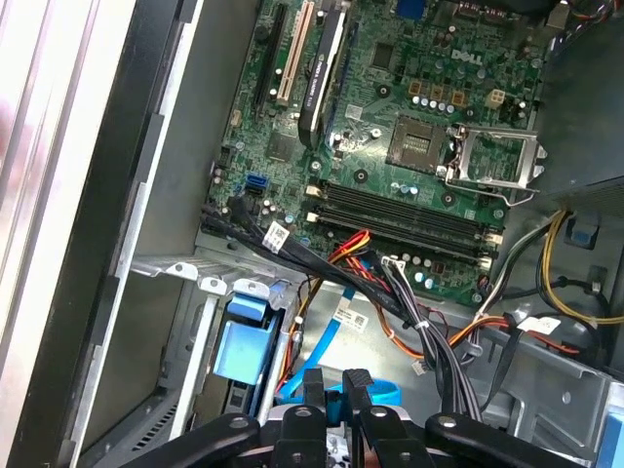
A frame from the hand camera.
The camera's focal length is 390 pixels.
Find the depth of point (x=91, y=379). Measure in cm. 17.3 cm.
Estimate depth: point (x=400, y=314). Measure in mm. 266 mm.
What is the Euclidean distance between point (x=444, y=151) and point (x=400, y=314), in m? 0.145 m.
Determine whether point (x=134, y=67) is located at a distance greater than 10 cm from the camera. Yes.
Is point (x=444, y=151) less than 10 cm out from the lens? No.
